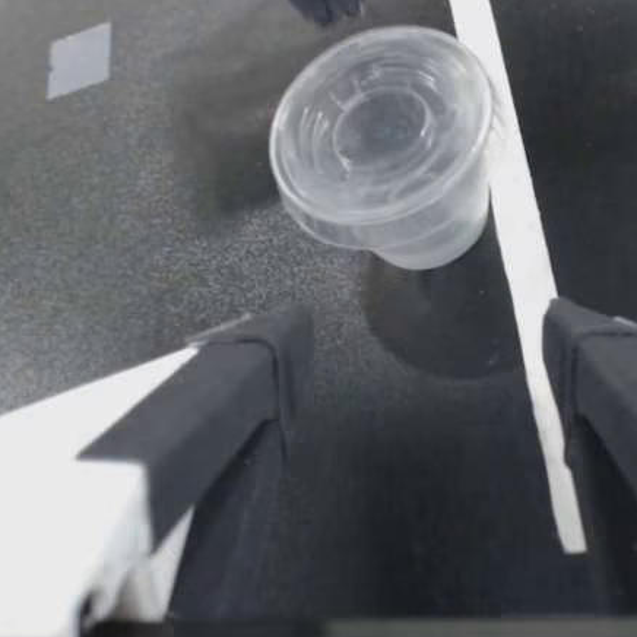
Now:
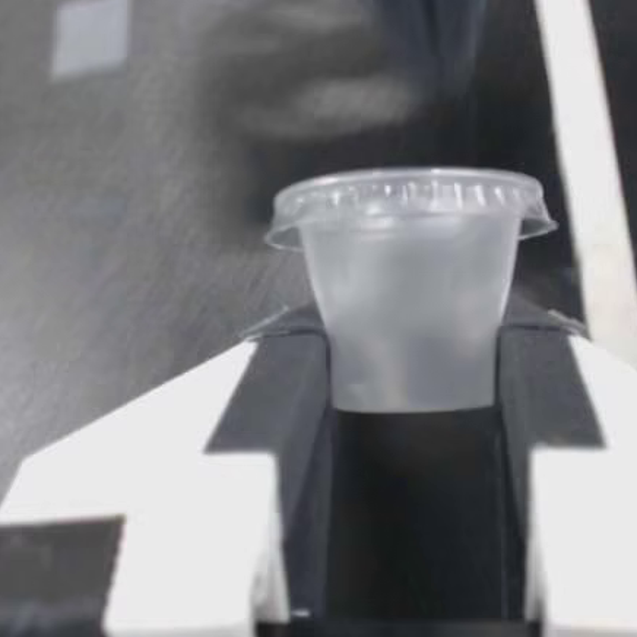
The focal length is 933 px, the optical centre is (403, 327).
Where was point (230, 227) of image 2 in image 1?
[197, 206]
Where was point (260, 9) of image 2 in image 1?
[220, 28]
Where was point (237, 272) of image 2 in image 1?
[204, 243]
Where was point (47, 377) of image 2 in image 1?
[45, 343]
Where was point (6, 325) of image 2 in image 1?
[10, 304]
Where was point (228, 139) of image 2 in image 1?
[195, 136]
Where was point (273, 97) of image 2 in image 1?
[232, 98]
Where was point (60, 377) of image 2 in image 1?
[56, 342]
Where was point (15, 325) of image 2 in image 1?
[17, 303]
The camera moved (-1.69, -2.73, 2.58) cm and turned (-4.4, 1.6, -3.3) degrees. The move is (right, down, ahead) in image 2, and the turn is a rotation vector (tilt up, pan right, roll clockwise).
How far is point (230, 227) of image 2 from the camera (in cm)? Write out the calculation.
In image 1: (197, 206)
Lens distortion: small
With the camera's turn undone = (197, 206) rotated by (4.4, -1.6, 3.3) degrees = (176, 119)
Parallax in y = 119 - 227 = -108 px
Pixels from centre = 119 - 327 = -208 px
Depth = (focal length * move down - pixels from centre * move ahead) / parallax = (933 * (-2.73) - (-208) * 2.58) / (-108) = (-2547.09 - (-536.64)) / (-108) = -2010.45 / (-108) = 18.6 cm
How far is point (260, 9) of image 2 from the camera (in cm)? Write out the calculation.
In image 1: (220, 28)
Lens distortion: small
With the camera's turn undone = (220, 28) rotated by (4.4, -1.6, 3.3) degrees = (207, -66)
Parallax in y = -66 - 9 = -75 px
Pixels from centre = -66 - 327 = -393 px
Depth = (focal length * move down - pixels from centre * move ahead) / parallax = (933 * (-2.73) - (-393) * 2.58) / (-75) = (-2547.09 - (-1013.94)) / (-75) = -1533.15 / (-75) = 20.4 cm
